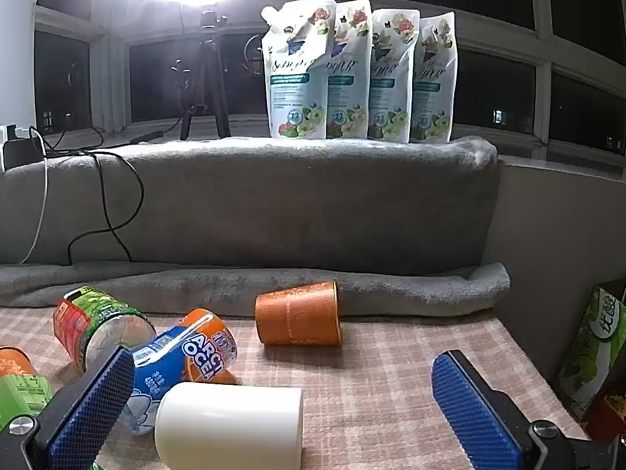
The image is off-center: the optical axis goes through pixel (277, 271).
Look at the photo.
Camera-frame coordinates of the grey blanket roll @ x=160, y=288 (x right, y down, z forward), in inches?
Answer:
(-5.8, 2.0, 16.7)
